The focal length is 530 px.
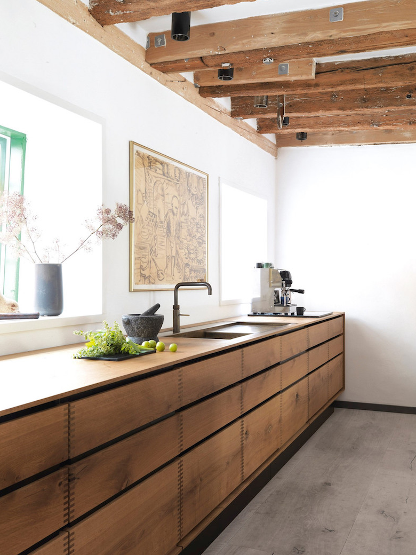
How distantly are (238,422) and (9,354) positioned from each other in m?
1.17

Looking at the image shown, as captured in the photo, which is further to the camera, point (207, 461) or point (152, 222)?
point (152, 222)

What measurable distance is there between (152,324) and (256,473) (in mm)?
1127

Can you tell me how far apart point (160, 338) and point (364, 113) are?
9.18 feet

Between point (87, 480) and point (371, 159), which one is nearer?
point (87, 480)

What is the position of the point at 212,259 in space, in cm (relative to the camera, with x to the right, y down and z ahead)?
(3, -14, 414)

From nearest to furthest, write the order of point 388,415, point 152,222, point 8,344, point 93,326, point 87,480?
point 87,480 < point 8,344 < point 93,326 < point 152,222 < point 388,415

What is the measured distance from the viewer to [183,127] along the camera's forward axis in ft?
12.0

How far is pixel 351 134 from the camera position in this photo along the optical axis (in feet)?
17.0

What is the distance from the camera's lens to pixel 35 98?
2.38m

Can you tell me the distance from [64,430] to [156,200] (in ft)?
6.66

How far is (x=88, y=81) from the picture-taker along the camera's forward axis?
106 inches

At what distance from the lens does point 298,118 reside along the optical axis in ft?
15.9

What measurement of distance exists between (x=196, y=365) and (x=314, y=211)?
11.8ft

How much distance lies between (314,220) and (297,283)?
68 centimetres

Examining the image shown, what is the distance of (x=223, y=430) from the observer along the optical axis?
2509 millimetres

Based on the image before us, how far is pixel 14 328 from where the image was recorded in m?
2.22

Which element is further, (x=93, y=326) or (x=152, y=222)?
(x=152, y=222)

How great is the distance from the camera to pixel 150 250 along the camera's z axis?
3.25m

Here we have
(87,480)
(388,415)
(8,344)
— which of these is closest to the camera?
(87,480)

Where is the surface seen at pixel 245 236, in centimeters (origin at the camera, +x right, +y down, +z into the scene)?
(36, -40, 516)

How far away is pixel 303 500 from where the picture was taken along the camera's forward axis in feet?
10.0

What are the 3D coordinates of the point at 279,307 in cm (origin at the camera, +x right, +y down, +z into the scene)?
(64, 27, 473)
